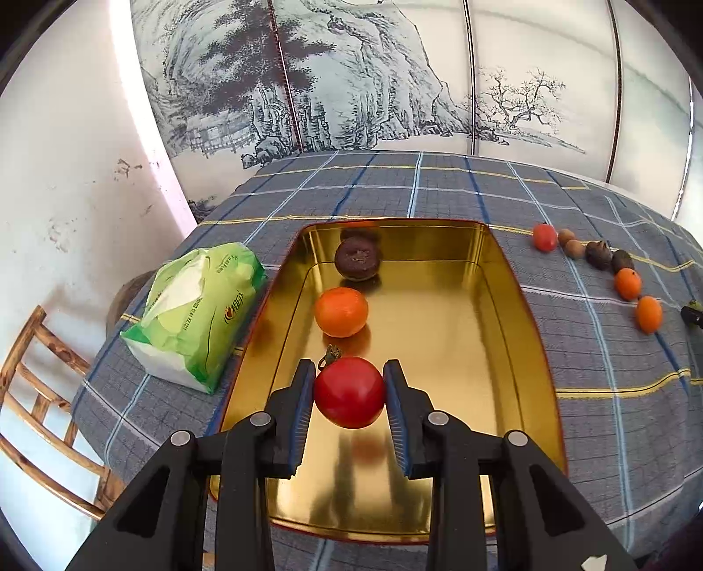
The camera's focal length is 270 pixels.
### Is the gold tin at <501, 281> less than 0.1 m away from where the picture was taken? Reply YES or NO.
NO

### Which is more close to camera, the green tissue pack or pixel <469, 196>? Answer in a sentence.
Looking at the green tissue pack and pixel <469, 196>, what sits nearer the lens is the green tissue pack.

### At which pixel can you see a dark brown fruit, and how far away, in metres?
<357, 260>, 0.237 m

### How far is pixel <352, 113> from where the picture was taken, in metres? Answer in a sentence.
The depth of pixel <352, 113> is 0.601 m.

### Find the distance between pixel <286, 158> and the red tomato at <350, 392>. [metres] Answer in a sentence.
The actual distance between pixel <286, 158> and the red tomato at <350, 392> is close to 0.696 m.

